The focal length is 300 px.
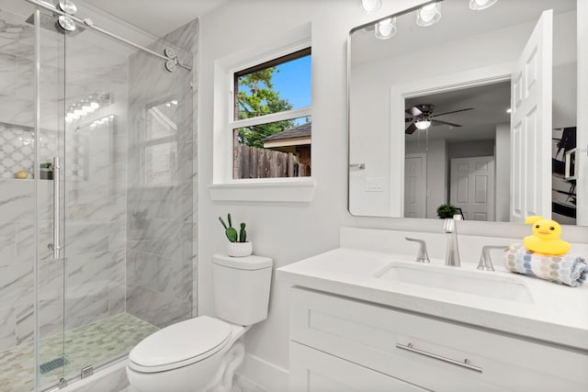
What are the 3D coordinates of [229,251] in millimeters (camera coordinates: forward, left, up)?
(1790, 387, -330)

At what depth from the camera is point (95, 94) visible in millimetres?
1980

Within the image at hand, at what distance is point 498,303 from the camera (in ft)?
2.37

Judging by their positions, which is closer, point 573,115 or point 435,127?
point 573,115

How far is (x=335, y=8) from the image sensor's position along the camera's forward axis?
5.05 feet

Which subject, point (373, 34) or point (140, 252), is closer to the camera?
point (373, 34)

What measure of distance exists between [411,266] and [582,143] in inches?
27.6

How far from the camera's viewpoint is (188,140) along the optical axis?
221 centimetres

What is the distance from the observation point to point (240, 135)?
2.18 metres

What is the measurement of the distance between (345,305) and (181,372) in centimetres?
84

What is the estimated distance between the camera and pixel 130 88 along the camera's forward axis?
2117 millimetres

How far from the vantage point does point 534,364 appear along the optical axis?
0.65m

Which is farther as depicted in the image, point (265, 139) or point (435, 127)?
point (265, 139)

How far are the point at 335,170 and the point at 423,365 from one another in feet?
3.16

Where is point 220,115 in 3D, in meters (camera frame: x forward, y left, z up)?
(2.13, 0.53, 0.58)

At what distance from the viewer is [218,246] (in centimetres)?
209

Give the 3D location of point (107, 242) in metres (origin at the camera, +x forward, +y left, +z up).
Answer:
(2.13, 1.33, -0.33)

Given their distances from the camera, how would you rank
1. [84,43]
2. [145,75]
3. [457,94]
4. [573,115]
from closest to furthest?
[573,115] → [457,94] → [84,43] → [145,75]

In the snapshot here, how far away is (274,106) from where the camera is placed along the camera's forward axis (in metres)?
2.01

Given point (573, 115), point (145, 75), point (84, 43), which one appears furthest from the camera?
point (145, 75)

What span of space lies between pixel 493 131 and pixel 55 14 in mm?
2166

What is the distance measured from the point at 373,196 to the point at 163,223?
154cm

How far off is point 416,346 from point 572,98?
99cm
